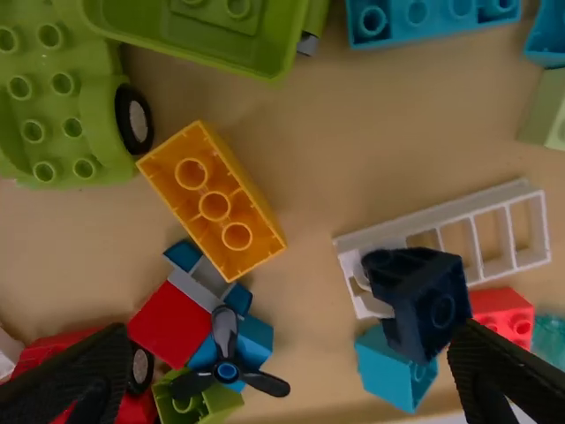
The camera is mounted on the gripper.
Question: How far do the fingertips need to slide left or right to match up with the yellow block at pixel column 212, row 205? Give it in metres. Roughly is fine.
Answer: Left 0.03 m.

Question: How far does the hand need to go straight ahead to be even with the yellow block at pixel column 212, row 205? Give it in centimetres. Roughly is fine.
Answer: 7 cm.

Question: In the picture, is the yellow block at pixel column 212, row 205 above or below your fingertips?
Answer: Above.

